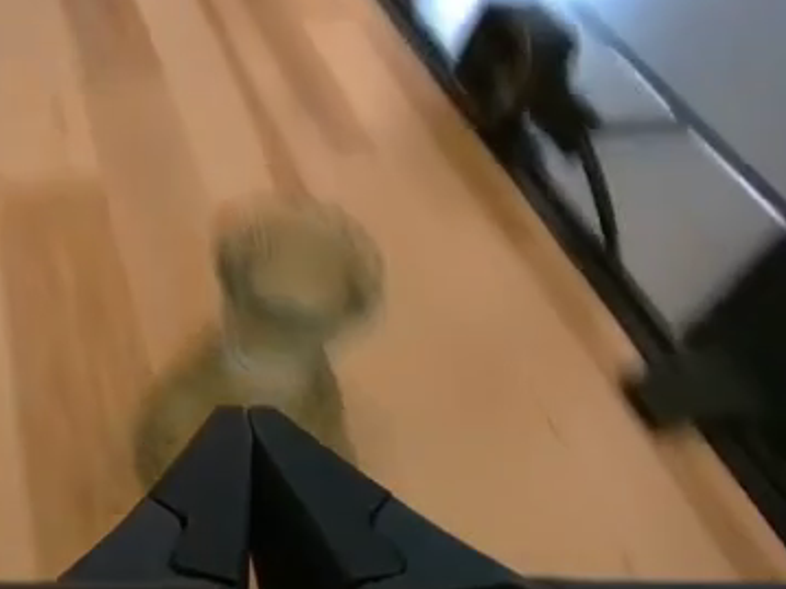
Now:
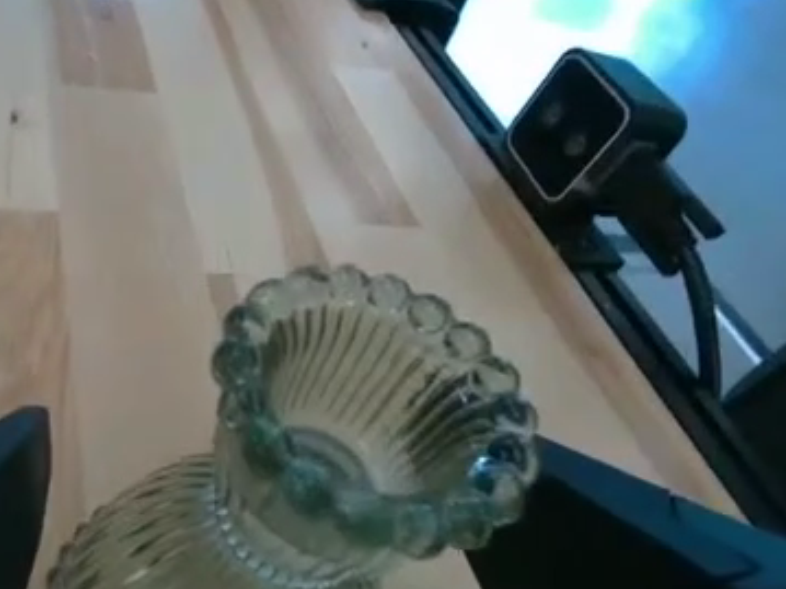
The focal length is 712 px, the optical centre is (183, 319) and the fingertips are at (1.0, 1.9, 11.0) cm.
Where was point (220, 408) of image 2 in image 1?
[226, 291]
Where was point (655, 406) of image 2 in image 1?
[569, 268]
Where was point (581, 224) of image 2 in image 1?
[513, 131]
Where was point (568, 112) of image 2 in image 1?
[492, 47]
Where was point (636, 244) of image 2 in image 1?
[551, 138]
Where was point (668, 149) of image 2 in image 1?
[564, 64]
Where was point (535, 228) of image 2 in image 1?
[477, 141]
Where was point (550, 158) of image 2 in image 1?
[484, 84]
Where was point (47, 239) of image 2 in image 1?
[97, 197]
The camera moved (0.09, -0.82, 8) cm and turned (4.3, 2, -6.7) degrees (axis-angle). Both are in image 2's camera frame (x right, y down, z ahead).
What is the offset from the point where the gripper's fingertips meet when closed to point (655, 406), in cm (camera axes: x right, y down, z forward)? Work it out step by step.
Match in image 1: (569, 268)
Lens distortion: small
With the camera's turn undone = (569, 268) rotated by (-4.3, -2, 6.7) degrees = (538, 365)
Disparity in x = 538 - 655 = -117 px
Pixels from centre = 538 - 183 = 355 px
Depth = (focal length · move right - pixels from centre · move ahead) / disparity = (712 · 0.09 - 355 · 8) / (-117) = (64.08 - 2840) / (-117) = -2775.92 / (-117) = 23.7 cm
Right of the camera ≈ 15.9 cm
Down from the camera ≈ 2.9 cm
Offset = (right, down, depth) - fingertips = (15.9, 2.9, 23.7) - (1.0, 1.9, 11.0) = (14.9, 1.0, 12.7) cm
Between the fingers? no
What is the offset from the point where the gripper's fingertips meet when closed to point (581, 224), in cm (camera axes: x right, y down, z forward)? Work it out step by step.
Match in image 1: (513, 131)
Lens distortion: small
With the camera's turn undone = (513, 131) rotated by (-4.3, -2, 6.7) degrees = (495, 226)
Disparity in x = 495 - 581 = -86 px
Pixels from centre = 495 - 183 = 312 px
Depth = (focal length · move right - pixels from centre · move ahead) / disparity = (712 · 0.09 - 312 · 8) / (-86) = (64.08 - 2496) / (-86) = -2431.92 / (-86) = 28.3 cm
Right of the camera = (x - centre x) · depth / focal length = (581 - 183) · 28.3 / 712 = 15.8 cm
Down from the camera = (y - centre y) · depth / focal length = (224 - 319) · 28.3 / 712 = -3.8 cm
Offset = (right, down, depth) - fingertips = (15.8, -3.8, 28.3) - (1.0, 1.9, 11.0) = (14.8, -5.7, 17.3) cm
Between the fingers? no
